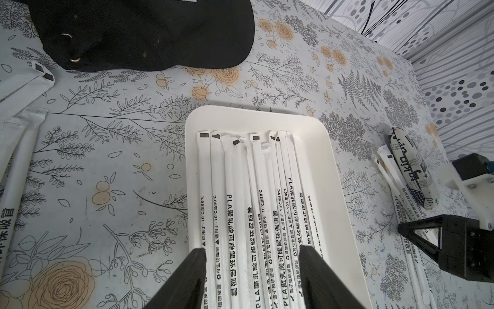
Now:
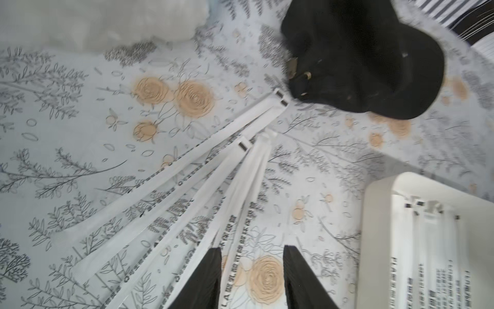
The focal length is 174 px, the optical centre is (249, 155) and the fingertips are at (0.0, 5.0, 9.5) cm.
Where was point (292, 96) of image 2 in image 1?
[63, 67]
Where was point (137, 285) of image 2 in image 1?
out of view
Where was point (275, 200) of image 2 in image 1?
[59, 194]
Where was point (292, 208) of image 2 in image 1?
[91, 195]
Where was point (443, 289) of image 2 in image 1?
[286, 205]
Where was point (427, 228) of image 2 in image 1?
[265, 157]
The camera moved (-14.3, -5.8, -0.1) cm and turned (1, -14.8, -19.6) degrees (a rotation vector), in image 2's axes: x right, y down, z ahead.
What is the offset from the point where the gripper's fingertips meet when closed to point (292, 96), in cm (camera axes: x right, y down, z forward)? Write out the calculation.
Same point in image 1: (63, 67)
Lens distortion: small
Corrected for the turn = (63, 67) rotated by (-1, 14.8, 19.6) degrees = (170, 46)
Parallax in x = 170 − 292 = -122 px
Pixels from centre = 170 − 249 = -79 px
Depth = (focal length × move right − pixels from centre × move ahead) ÷ parallax = (174 × (-14.3) − (-79) × (-0.1)) ÷ (-122) = (-2488.2 − 7.9) ÷ (-122) = -2496.1 ÷ (-122) = 20.5 cm
Right of the camera ≈ 5.2 cm
Down from the camera ≈ -6.5 cm
From the fingertips = (right, down, depth) − fingertips = (5.2, -6.5, 20.5) − (0.0, 5.0, 9.5) = (5.2, -11.5, 11.0) cm
Would closing now pinch that exact spot? no
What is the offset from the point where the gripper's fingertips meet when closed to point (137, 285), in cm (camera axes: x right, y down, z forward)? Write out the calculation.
Same point in image 1: out of view, so can't triangulate
Estimated depth ≈ 13.7 cm
Right of the camera ≈ -8.8 cm
Down from the camera ≈ 9.6 cm
From the fingertips = (right, down, depth) − fingertips = (-8.8, 9.6, 13.7) − (0.0, 5.0, 9.5) = (-8.8, 4.6, 4.2) cm
Would closing now pinch that exact spot? no
